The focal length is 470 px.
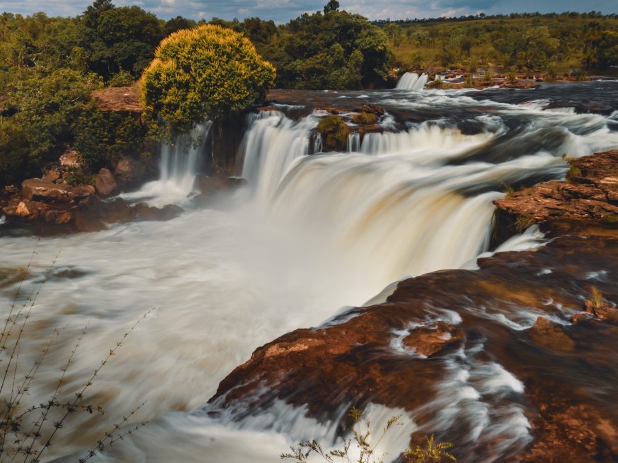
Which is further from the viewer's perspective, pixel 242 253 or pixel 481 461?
pixel 242 253

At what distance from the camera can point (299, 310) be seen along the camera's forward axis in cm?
1412

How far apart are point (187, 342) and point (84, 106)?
66.9ft

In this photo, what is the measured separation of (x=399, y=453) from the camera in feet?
18.9

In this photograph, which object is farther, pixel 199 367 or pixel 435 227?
pixel 435 227

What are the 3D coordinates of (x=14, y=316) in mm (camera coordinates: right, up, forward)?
(-8332, -2404, 12798)

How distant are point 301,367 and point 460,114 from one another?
2215cm

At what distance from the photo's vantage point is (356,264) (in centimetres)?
1590

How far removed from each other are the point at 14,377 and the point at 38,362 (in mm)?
1366

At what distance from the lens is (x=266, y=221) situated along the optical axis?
21726 mm

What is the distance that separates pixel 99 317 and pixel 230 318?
3.81 metres

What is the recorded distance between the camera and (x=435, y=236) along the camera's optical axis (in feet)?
46.7

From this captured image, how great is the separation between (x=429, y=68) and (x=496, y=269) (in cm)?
5034

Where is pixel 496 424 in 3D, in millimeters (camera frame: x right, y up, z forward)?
(2280, -2368, 5816)

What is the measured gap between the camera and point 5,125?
88.0 ft

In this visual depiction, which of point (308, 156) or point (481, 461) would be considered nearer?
point (481, 461)

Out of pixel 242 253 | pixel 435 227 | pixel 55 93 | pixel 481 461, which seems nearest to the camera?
pixel 481 461

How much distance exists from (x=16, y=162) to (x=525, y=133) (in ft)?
84.2

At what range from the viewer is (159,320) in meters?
13.0

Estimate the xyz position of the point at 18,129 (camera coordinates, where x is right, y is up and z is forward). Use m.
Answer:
(-16.49, 5.77, 25.76)

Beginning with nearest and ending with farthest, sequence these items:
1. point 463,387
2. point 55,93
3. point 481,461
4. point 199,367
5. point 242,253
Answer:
1. point 481,461
2. point 463,387
3. point 199,367
4. point 242,253
5. point 55,93

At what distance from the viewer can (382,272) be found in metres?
14.8

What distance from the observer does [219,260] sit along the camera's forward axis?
58.7ft
